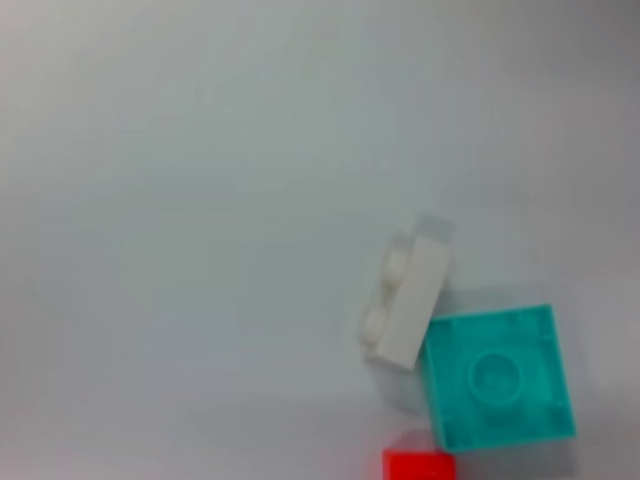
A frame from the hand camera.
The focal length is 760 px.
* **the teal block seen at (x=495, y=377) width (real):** 3.3 cm
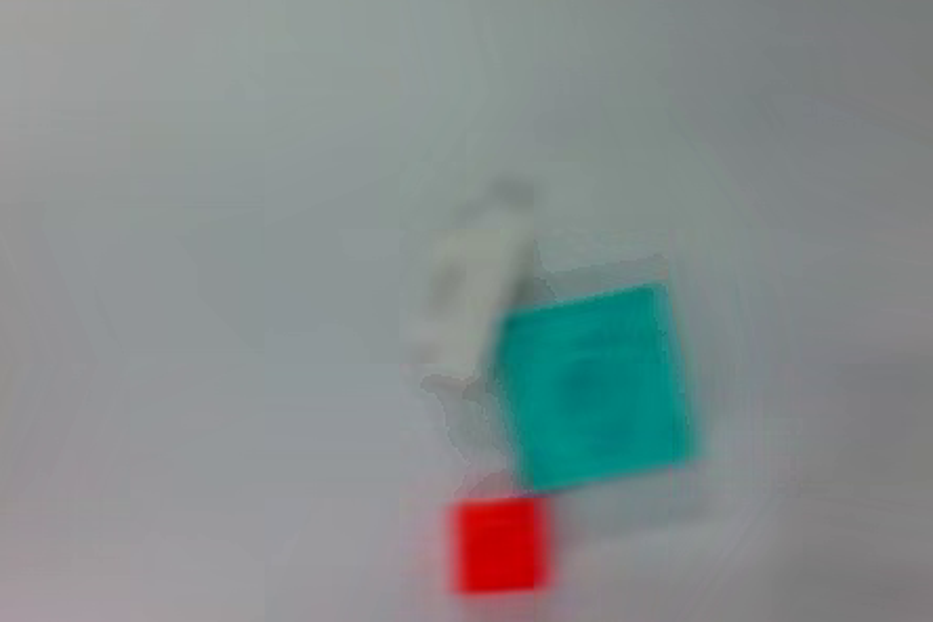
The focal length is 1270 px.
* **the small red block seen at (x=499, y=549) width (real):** 1.8 cm
